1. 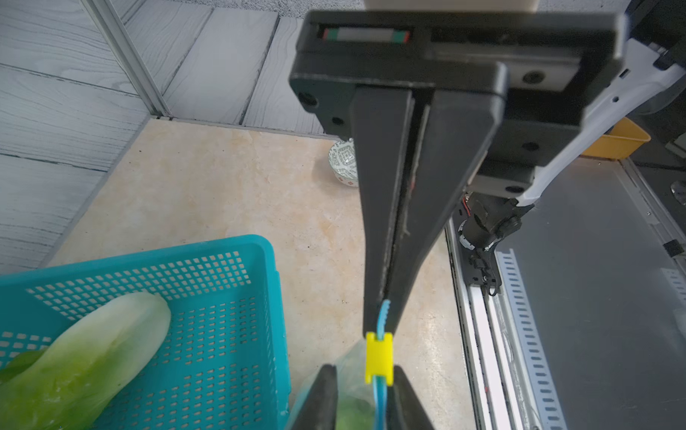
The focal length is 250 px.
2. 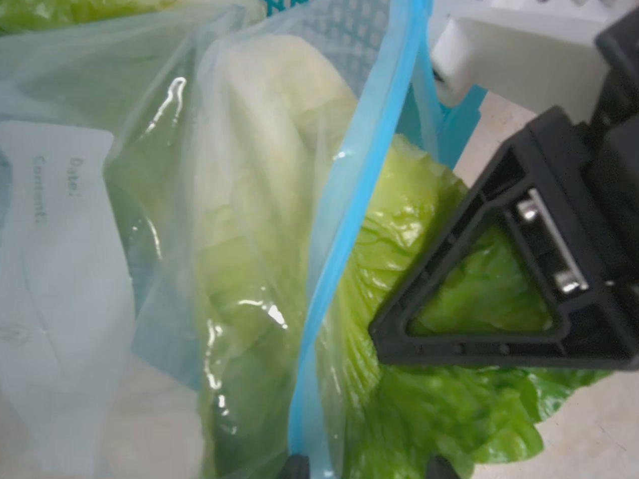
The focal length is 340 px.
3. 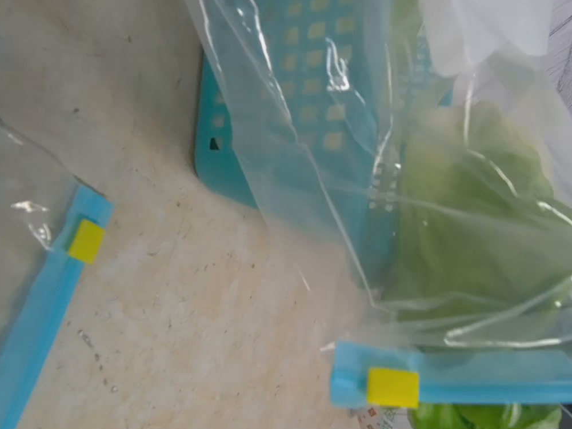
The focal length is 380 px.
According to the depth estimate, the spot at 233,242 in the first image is 13.8 inches from the camera.
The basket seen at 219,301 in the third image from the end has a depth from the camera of 15.6 inches.
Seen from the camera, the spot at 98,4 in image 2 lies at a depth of 8.1 inches.
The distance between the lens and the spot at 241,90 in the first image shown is 24.5 inches.
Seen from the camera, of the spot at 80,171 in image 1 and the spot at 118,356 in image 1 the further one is the spot at 80,171 in image 1.
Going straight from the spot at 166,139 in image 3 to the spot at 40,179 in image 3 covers 2.2 inches.
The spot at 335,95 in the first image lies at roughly 3.5 inches from the camera.
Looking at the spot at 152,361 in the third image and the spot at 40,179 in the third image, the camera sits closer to the spot at 40,179 in the third image.
